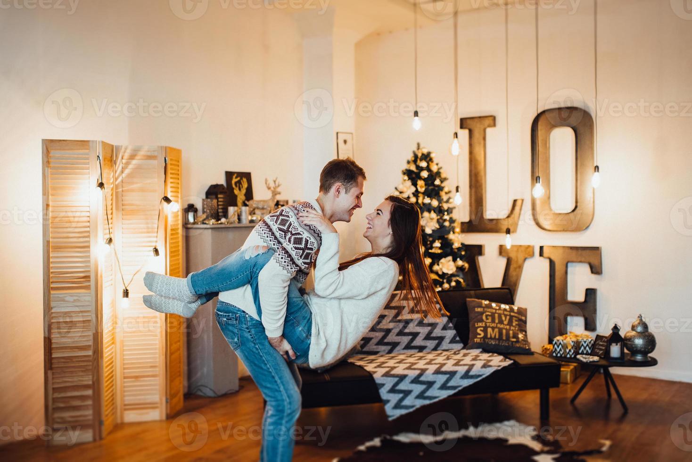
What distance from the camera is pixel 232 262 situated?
2.60 meters

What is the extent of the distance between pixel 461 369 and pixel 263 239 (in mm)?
1812

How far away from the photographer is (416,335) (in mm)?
4316

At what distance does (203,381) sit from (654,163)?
4236 millimetres

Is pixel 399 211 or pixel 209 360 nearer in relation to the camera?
pixel 399 211

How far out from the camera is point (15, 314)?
3.80 metres

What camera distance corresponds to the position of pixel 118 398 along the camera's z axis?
4.02m

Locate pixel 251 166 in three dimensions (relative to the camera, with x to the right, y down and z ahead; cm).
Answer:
(-86, -59, 534)

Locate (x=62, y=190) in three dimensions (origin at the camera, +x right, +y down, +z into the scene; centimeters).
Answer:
(-177, -25, 368)

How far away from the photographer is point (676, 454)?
11.2 feet

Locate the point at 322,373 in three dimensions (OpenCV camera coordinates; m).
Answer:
(-0.15, 0.89, 3.68)

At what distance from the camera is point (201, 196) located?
4957mm

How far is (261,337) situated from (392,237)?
0.95 metres

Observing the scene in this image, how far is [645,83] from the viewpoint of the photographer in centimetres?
518

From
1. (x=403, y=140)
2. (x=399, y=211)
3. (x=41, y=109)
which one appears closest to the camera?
(x=399, y=211)

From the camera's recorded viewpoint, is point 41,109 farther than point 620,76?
No

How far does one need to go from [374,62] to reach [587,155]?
2427 mm

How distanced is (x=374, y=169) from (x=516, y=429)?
3.30 m

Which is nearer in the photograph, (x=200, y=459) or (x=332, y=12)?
(x=200, y=459)

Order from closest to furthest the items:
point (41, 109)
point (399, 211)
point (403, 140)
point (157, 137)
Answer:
point (399, 211), point (41, 109), point (157, 137), point (403, 140)

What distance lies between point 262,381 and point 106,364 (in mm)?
1745

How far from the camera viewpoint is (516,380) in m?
3.87

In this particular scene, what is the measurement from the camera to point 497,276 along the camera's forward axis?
5836 millimetres
